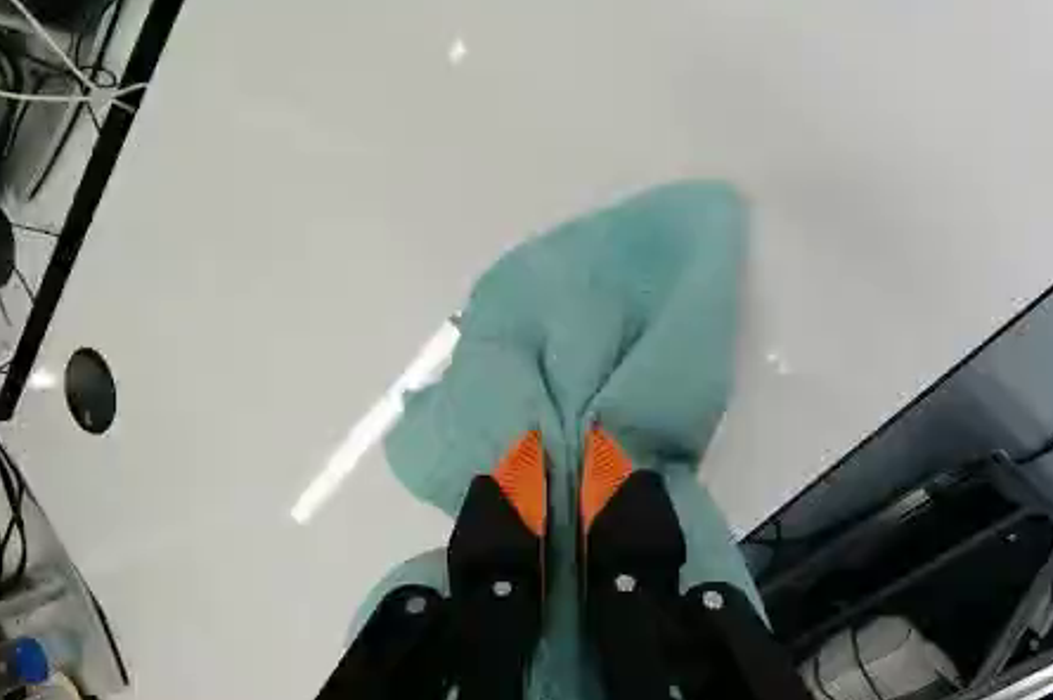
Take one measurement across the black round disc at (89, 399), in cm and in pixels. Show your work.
True span ≈ 8.5 cm
Endpoints: (89, 348), (89, 431)
Apparent span = 431 − 348 = 83 px
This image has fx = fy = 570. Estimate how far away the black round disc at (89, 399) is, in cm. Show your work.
Distance from the camera = focal length × true span / apparent span = 570 × 8.5 / 83 = 58.4 cm
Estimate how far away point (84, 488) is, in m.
0.587
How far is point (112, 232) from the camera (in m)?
0.524
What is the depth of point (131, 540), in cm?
55.9
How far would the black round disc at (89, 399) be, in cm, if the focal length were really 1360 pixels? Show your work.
Distance from the camera = focal length × true span / apparent span = 1360 × 8.5 / 83 = 139.3 cm
